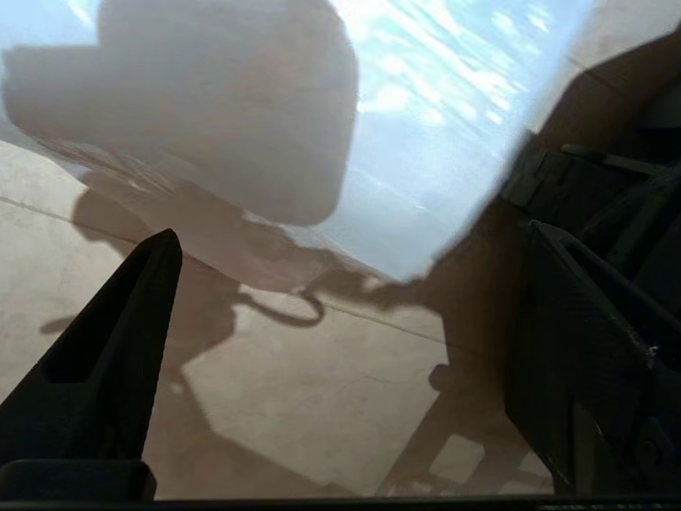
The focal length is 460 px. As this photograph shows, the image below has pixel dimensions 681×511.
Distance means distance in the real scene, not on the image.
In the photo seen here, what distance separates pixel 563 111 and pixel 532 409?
0.288 meters

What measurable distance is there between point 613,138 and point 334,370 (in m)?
0.368

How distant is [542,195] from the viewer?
0.380 metres

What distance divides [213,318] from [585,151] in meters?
0.347

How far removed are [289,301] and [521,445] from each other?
0.396m

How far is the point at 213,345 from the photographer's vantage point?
44.3 centimetres

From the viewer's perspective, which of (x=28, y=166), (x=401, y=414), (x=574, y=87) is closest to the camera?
(x=28, y=166)

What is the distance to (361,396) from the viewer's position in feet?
1.707

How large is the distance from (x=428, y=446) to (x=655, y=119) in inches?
16.57

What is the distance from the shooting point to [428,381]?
540mm

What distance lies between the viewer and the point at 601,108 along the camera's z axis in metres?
0.468

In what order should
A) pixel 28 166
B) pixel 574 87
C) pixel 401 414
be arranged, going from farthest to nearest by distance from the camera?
pixel 401 414, pixel 574 87, pixel 28 166

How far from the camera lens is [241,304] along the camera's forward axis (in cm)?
43.7

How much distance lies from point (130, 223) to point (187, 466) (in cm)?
27.8

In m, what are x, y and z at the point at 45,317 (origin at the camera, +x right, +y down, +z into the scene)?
(-0.258, 0.054, 0.386)

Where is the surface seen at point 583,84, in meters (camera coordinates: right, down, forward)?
(0.227, -0.161, 0.454)

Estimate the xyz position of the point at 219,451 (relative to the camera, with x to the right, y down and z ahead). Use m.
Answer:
(-0.133, 0.213, 0.494)

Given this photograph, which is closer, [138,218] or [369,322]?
[138,218]

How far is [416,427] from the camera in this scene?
1.847 ft

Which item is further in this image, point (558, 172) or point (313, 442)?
point (313, 442)

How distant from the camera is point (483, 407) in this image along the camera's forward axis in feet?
1.904

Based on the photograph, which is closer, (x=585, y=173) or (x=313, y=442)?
(x=585, y=173)

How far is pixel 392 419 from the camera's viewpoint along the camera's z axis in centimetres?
54.7
